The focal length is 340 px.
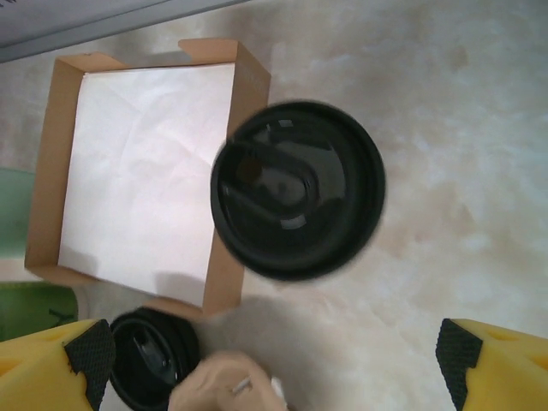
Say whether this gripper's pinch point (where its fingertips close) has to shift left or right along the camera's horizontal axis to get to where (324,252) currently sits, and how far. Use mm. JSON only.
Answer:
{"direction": "right", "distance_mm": 21}

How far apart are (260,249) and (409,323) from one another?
0.147 meters

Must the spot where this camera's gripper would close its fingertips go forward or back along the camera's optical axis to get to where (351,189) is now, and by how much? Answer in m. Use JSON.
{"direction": "forward", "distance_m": 0.046}

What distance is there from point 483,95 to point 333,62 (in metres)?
0.114

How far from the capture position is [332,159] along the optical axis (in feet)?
0.471

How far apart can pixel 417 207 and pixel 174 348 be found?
216mm

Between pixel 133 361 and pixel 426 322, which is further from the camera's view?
pixel 133 361

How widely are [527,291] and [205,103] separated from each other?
0.893ft

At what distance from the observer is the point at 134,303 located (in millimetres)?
336

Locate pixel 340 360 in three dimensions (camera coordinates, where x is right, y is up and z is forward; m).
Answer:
(0.050, -0.116, 0.255)

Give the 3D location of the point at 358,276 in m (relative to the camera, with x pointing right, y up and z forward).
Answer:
(0.064, -0.051, 0.255)

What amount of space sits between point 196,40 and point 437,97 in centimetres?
18.7

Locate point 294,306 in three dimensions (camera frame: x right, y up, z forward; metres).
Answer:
(0.017, -0.078, 0.272)

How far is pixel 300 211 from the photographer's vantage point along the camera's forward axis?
0.149m

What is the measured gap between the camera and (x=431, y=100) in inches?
9.60

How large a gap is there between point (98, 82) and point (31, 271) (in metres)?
0.194

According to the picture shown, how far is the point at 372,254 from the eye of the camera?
9.92 inches

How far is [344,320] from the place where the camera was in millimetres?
256

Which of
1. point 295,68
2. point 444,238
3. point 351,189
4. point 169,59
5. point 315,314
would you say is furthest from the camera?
point 169,59

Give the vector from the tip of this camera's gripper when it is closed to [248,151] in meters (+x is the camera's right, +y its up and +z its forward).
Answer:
(-0.013, 0.063, 0.065)

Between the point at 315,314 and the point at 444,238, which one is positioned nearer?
the point at 444,238

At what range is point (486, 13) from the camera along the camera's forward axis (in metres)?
0.234

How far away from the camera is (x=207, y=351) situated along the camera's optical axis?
30.0 cm

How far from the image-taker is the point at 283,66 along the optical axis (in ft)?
0.959

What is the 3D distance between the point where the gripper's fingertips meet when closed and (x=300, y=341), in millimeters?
190

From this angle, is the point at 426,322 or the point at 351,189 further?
the point at 426,322

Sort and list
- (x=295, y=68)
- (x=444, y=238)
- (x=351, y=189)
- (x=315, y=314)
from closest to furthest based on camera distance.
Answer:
(x=351, y=189) < (x=444, y=238) < (x=315, y=314) < (x=295, y=68)
